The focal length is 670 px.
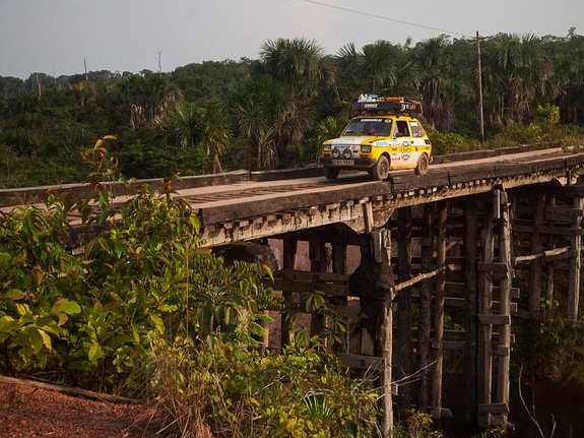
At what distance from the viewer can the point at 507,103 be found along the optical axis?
3888cm

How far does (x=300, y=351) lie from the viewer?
18.1 ft

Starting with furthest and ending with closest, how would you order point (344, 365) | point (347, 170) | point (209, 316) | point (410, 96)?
point (410, 96)
point (347, 170)
point (344, 365)
point (209, 316)

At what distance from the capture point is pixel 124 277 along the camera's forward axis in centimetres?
507

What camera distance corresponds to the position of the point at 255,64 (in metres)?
34.9

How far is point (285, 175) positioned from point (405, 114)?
2.84 meters

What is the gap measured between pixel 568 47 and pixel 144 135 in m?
51.1

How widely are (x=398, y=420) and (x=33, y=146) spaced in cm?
2747

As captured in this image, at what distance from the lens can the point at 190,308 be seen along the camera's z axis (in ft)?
17.1

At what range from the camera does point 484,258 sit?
14.3 metres

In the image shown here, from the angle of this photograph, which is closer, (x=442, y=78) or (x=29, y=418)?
(x=29, y=418)

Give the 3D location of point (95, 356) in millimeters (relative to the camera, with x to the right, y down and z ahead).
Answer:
(-1241, 870, 4278)

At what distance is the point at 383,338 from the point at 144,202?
580cm

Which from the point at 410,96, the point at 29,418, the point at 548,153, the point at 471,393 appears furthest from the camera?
the point at 410,96

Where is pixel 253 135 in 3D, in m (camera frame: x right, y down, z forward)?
(-1.65, -3.59, 29.18)

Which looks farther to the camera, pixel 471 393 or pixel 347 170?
pixel 471 393

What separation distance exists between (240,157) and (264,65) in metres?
5.93

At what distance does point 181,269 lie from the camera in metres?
5.06

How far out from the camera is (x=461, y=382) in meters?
17.7

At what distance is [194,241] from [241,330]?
3.22 feet

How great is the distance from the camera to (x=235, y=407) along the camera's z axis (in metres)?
4.34

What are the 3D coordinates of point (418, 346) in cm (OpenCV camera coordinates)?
(282, 282, 1477)

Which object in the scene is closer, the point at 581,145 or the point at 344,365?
the point at 344,365
